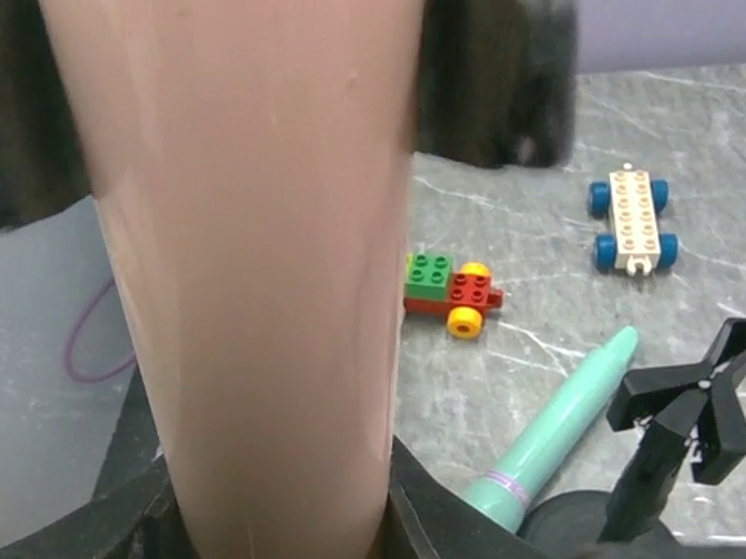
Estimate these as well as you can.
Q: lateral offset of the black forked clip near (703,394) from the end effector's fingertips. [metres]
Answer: 0.157 m right
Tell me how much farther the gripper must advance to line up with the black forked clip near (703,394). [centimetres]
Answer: approximately 7.7 cm
